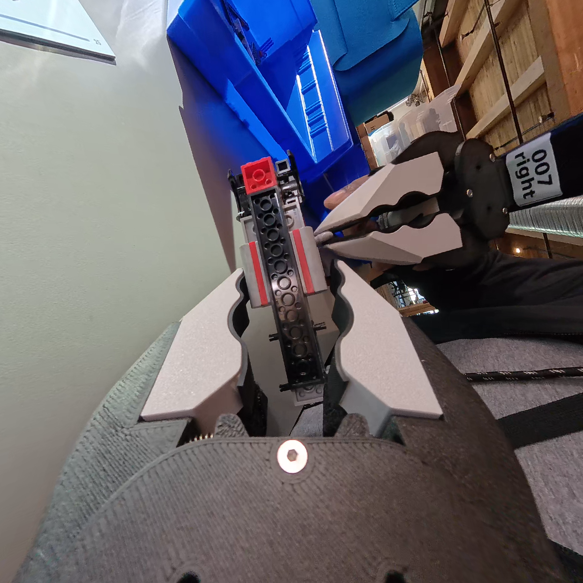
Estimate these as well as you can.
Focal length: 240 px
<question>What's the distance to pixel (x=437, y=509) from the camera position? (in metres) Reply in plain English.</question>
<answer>Measured from the camera, pixel (x=437, y=509) is 0.043 metres away.</answer>
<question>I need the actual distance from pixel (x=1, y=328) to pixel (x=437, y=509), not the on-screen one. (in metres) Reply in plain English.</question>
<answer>The real-world distance between pixel (x=1, y=328) and pixel (x=437, y=509) is approximately 0.133 metres.</answer>
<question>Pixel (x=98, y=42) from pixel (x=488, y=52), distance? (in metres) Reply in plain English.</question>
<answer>The real-world distance between pixel (x=98, y=42) and pixel (x=488, y=52) is approximately 7.443 metres.</answer>
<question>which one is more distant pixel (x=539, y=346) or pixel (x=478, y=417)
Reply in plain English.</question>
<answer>Between pixel (x=478, y=417) and pixel (x=539, y=346), the one that lies farther from the camera is pixel (x=539, y=346).</answer>
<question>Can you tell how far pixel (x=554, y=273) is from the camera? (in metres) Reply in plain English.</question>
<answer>In camera coordinates, pixel (x=554, y=273) has a depth of 0.305 metres.</answer>
